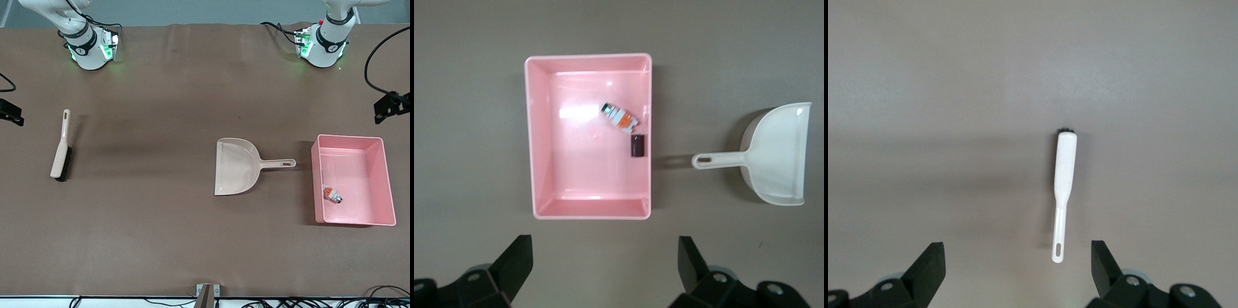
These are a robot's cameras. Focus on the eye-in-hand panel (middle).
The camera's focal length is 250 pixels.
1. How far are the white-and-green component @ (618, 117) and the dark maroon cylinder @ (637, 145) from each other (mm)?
around 74 mm
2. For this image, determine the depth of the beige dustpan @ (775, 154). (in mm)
around 570 mm
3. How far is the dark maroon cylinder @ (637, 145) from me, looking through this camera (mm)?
around 555 mm
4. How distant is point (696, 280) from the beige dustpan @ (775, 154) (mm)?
around 561 mm
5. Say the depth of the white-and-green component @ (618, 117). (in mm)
around 562 mm
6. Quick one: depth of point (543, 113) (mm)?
around 548 mm
